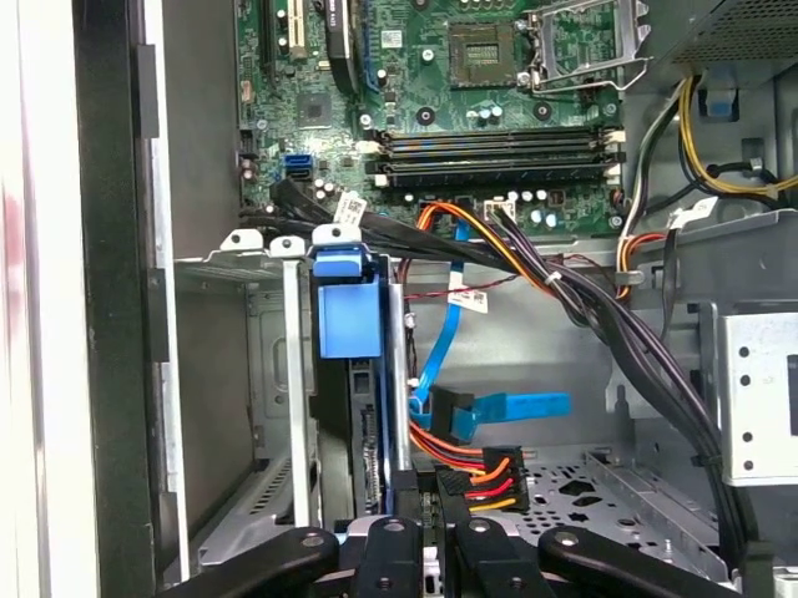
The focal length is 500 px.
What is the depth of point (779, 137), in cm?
32.4
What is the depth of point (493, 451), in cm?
19.6
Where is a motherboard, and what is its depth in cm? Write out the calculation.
Location: (403, 102)
Endpoints: (241, 118), (620, 118)
Apparent size = 620 − 241 = 379 px
True size ≈ 24.3 cm
Depth = focal length × true size / apparent size = 500 × 24.3 / 379 = 32.1 cm
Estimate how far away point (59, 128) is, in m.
0.338
